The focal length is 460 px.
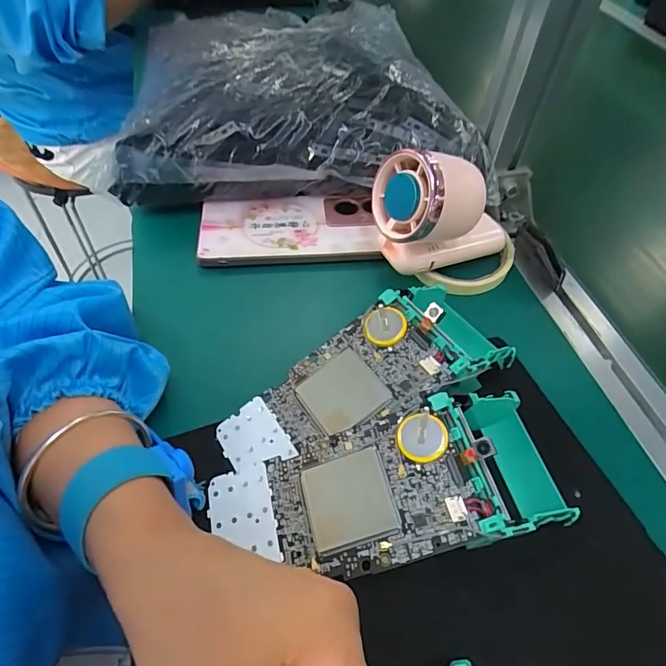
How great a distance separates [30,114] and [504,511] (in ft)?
2.84

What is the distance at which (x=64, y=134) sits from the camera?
746mm

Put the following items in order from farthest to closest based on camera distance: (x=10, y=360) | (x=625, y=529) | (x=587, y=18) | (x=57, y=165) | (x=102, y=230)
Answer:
(x=102, y=230), (x=57, y=165), (x=587, y=18), (x=625, y=529), (x=10, y=360)

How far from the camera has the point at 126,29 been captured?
2.238 ft

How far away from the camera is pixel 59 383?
0.734 feet

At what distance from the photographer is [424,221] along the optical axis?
29.2 cm

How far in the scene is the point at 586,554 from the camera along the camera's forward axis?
0.24 meters

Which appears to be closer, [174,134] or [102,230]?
[174,134]

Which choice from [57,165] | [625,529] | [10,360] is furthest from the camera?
[57,165]

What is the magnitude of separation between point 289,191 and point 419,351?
205 millimetres

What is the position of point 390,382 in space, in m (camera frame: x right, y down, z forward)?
(0.031, 0.027, 0.252)

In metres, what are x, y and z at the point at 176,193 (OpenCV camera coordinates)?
(-0.128, -0.114, 0.378)

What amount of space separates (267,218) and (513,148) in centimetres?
21.2

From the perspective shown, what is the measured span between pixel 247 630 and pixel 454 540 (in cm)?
9.6

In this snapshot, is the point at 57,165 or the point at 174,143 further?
the point at 57,165

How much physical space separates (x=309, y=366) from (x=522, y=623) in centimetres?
16.3

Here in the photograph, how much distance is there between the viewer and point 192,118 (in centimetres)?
35.3

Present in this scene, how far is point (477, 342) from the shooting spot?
30.3 cm

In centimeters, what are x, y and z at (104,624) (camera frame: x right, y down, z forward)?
(-13.5, 17.2, 27.3)

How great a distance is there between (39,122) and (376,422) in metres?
0.80

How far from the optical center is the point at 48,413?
21.7cm

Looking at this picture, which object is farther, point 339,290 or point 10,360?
point 339,290

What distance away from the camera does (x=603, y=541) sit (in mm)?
240
